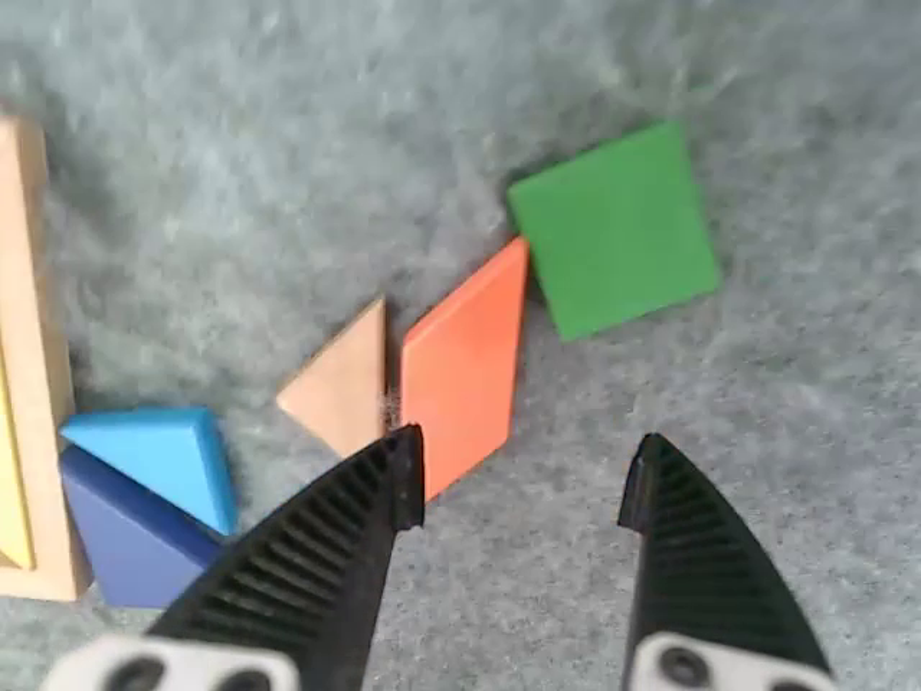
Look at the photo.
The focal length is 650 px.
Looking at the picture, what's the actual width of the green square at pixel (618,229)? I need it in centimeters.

3.5 cm

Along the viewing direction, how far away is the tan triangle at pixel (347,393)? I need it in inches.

6.0 in

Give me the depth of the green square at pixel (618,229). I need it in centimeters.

13.6 cm

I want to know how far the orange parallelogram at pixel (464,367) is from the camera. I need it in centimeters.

14.8 cm

